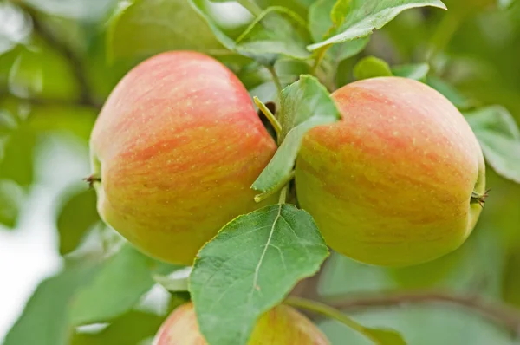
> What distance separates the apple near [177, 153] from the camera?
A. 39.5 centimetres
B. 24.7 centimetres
A.
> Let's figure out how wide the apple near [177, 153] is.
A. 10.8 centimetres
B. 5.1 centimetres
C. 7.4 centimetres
C.
